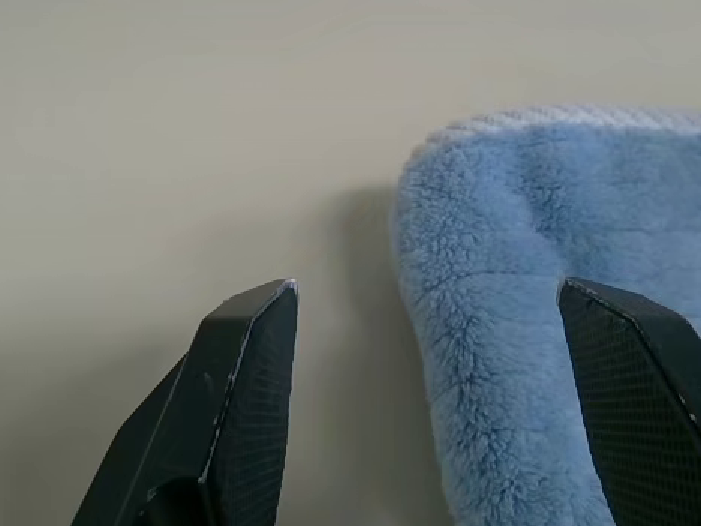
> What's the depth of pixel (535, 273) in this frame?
0.143 m
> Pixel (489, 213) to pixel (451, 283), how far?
0.025 m
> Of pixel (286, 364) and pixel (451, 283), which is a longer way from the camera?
Pixel (451, 283)
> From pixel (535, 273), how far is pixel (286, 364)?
0.074 m
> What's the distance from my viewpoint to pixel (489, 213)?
0.149 m
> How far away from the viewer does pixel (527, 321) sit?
0.132 m
